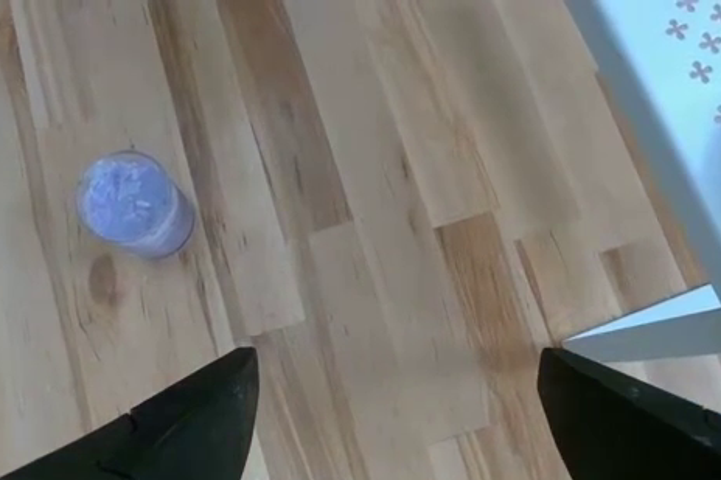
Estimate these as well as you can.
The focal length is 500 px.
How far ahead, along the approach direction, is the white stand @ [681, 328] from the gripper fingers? That'd be 2.7 inches.
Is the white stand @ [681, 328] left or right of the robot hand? I'm going with right.
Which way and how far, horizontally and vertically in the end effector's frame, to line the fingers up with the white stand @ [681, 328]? The gripper should go 4.2 inches right and 1.0 inches down.
